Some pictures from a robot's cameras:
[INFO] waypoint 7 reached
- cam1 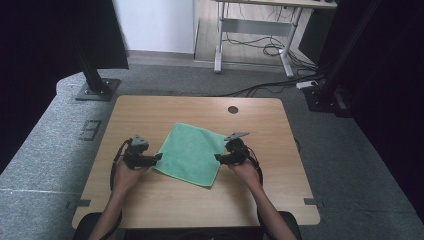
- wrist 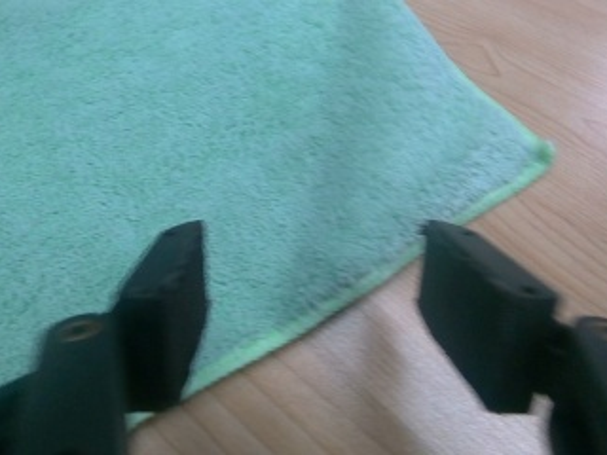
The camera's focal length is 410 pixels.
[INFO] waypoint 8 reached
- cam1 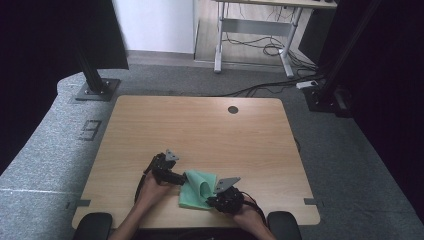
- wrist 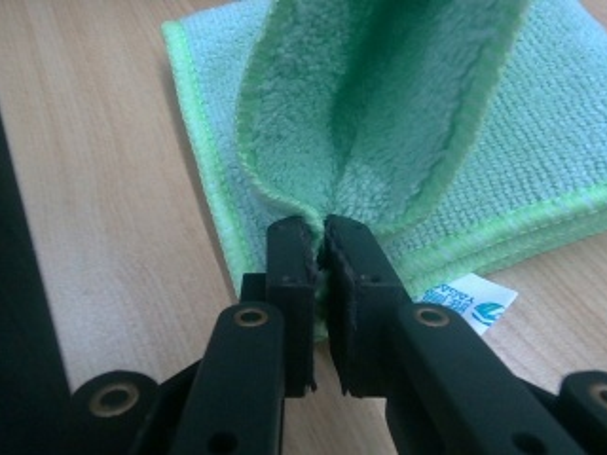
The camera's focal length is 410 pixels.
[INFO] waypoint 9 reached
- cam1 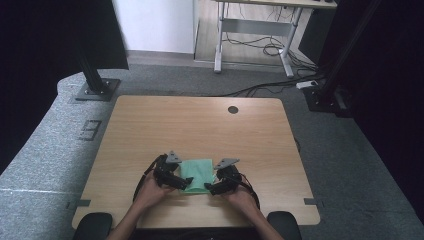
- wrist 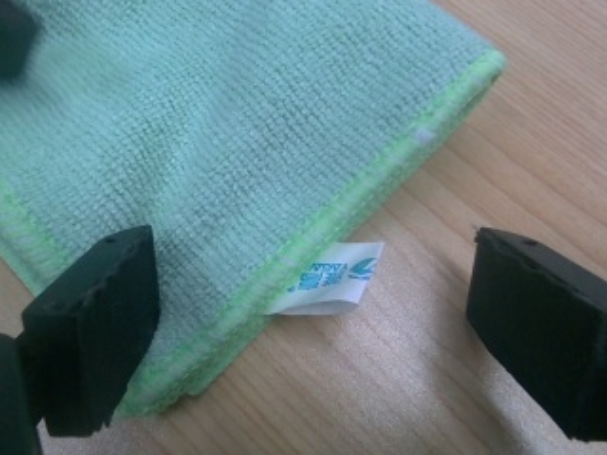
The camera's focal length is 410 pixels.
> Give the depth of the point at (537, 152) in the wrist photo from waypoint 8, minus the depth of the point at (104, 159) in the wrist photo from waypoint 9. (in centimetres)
3.2 cm
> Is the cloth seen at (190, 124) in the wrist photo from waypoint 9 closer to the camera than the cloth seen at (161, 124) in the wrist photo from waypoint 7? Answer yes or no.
Yes
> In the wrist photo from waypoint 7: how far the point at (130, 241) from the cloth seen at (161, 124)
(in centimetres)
Approx. 5.5 cm
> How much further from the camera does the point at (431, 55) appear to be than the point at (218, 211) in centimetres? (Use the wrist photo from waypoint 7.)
Approx. 3.3 cm
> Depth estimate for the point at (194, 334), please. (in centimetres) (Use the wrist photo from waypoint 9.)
Approx. 8.1 cm
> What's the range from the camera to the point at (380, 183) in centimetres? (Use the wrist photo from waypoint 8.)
Approx. 10.0 cm
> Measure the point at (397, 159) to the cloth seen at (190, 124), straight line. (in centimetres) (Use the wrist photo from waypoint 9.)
Approx. 4.7 cm
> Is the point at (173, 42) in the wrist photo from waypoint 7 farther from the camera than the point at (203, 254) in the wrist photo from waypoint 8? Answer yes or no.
Yes
